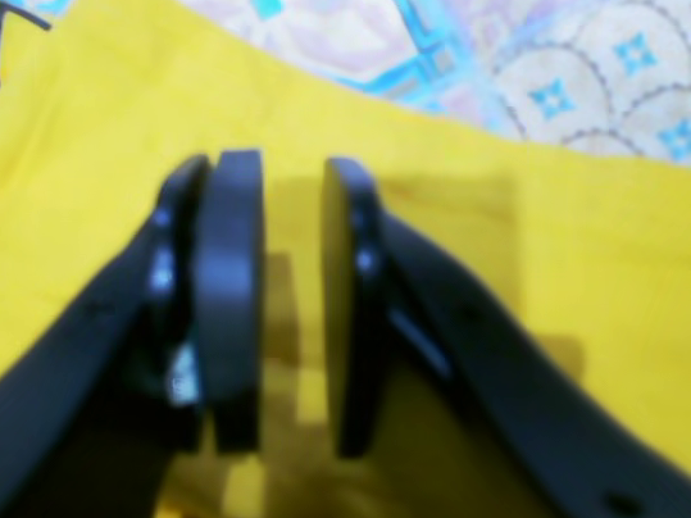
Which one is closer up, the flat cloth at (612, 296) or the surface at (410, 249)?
It's the surface at (410, 249).

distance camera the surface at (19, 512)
The depth is 56mm.

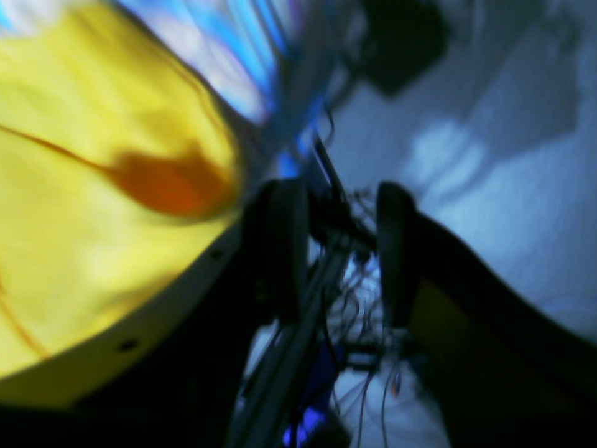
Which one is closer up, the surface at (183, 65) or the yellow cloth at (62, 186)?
It's the surface at (183, 65).

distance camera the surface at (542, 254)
The depth is 592mm.

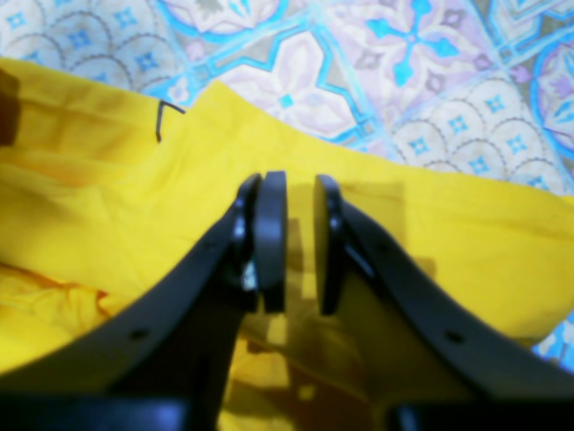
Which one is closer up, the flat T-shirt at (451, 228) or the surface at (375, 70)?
It's the flat T-shirt at (451, 228).

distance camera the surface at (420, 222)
The depth is 160mm.

